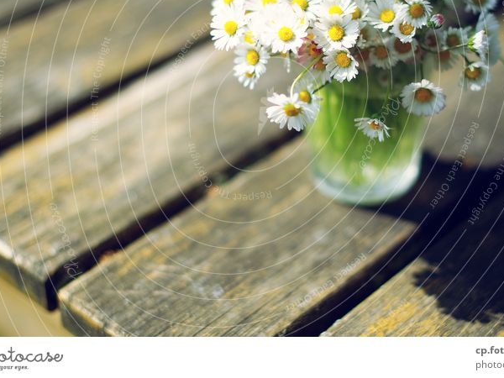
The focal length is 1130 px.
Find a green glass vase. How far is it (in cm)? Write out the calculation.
Position in the image: (360, 152)
Edge pixels: (354, 204), (379, 70)
Apparent size = √((379 − 354)² + (204 − 70)²) = 136 px
Actual size ≈ 7.0 cm
Distance = focal length × actual size / apparent size = 1130 × 7.0 / 136 = 58.2 cm
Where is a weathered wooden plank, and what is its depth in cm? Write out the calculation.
Position in the image: (236, 259)
Edge pixels: (62, 315), (412, 224)
Apparent size = √((412 − 62)² + (315 − 224)²) = 362 px
Actual size ≈ 18.1 cm
Distance = focal length × actual size / apparent size = 1130 × 18.1 / 362 = 56.5 cm
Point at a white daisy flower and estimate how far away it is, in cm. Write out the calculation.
Position in the image: (286, 28)
Edge pixels: (286, 3), (286, 52)
Apparent size = 52 − 3 = 49 px
Actual size ≈ 2.2 cm
Distance = focal length × actual size / apparent size = 1130 × 2.2 / 49 = 50.7 cm
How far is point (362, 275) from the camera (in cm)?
55.7
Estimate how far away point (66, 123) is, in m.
0.657
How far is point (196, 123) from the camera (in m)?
0.659
